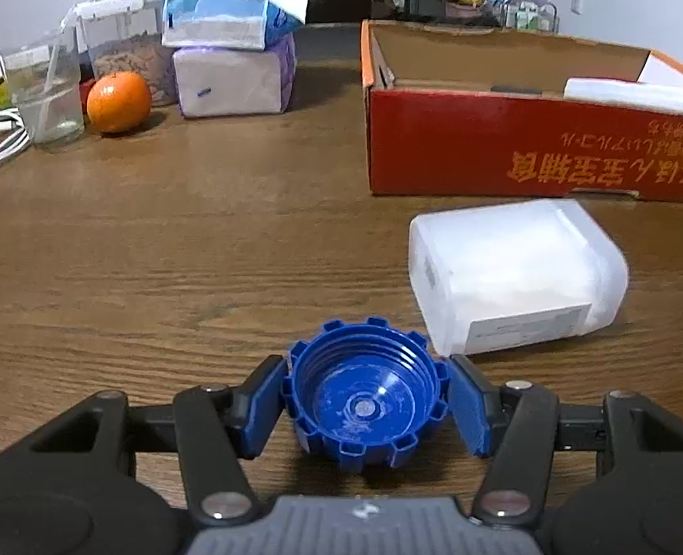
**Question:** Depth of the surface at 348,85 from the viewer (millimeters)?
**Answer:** 461 mm

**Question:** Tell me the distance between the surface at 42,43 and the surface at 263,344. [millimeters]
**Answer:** 377 mm

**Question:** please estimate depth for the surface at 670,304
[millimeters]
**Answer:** 208 mm

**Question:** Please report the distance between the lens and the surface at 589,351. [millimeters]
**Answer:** 190 mm

